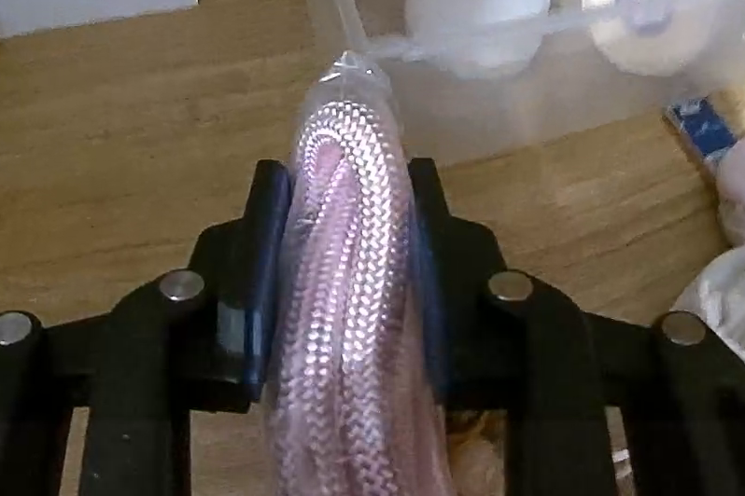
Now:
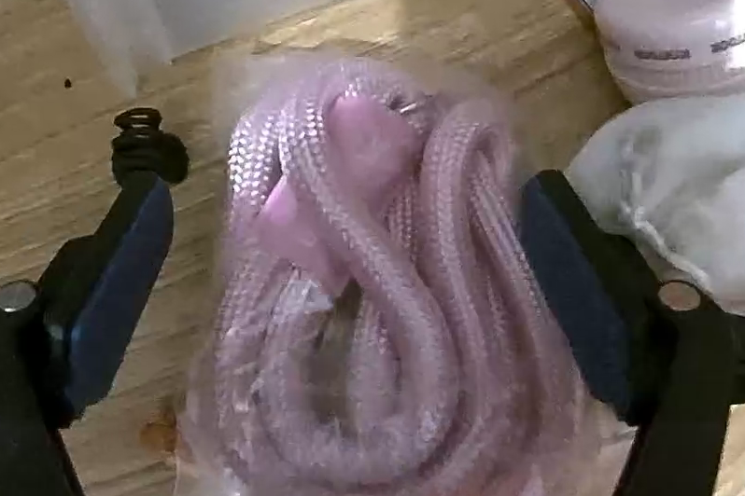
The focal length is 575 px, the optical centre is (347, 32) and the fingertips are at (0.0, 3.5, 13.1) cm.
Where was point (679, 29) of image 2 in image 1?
out of view
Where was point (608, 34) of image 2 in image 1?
[724, 192]
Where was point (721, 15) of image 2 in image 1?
out of view
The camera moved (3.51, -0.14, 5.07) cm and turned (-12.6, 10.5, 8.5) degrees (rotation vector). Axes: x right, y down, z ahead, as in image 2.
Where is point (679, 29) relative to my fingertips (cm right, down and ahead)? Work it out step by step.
Match in image 1: out of view, so can't triangulate
Depth by eye ≈ 12.7 cm
Right of the camera ≈ 8.3 cm
Down from the camera ≈ -0.1 cm
From the fingertips = (right, down, depth) − fingertips = (8.3, -0.1, 12.7) − (0.0, 3.5, 13.1) = (8.3, -3.6, -0.4) cm
Between the fingers? no
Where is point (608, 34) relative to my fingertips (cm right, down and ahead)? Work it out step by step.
Match in image 1: (724, 192)
Lens distortion: too large to triangulate
Depth by eye ≈ 15.4 cm
Right of the camera ≈ 7.5 cm
Down from the camera ≈ 0.0 cm
From the fingertips = (right, down, depth) − fingertips = (7.5, 0.0, 15.4) − (0.0, 3.5, 13.1) = (7.5, -3.5, 2.3) cm
Between the fingers? no
